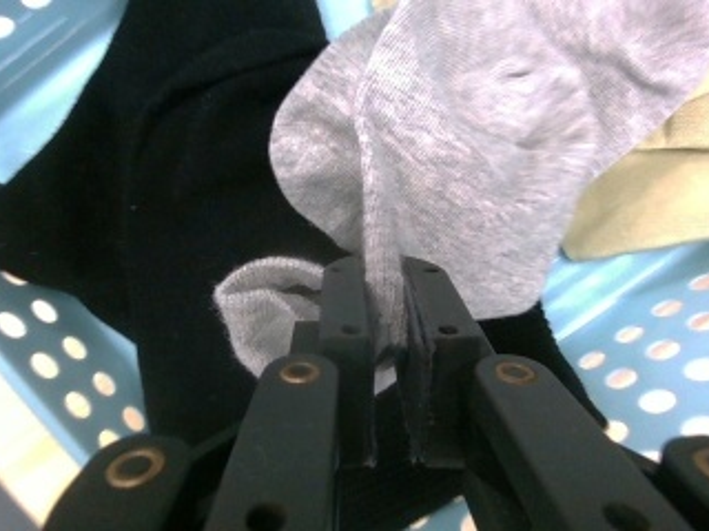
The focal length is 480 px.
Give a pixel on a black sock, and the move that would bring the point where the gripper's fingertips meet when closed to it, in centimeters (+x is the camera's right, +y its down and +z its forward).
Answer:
(165, 211), offset (-6.6, -2.5, 3.8)

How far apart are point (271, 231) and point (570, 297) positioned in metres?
0.11

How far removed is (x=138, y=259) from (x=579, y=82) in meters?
0.14

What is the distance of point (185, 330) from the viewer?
0.521ft

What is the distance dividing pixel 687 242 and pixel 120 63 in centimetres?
19.0

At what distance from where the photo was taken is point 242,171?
0.15 meters

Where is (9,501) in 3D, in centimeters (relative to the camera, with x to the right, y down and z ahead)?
(-7.8, 5.3, 10.4)

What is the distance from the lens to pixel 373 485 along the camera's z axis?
5.88 inches

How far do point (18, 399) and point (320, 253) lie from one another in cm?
9.5

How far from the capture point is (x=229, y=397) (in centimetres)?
16.0

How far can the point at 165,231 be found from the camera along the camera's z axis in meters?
0.15

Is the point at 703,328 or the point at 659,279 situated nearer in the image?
the point at 703,328

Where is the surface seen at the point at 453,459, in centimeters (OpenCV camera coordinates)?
(1.7, 3.3, 8.3)

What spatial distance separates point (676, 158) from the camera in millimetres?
161

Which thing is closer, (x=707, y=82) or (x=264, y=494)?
(x=264, y=494)

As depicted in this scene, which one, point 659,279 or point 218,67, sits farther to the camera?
point 659,279

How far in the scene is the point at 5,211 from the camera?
0.413 ft

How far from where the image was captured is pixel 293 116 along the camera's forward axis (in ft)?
0.42
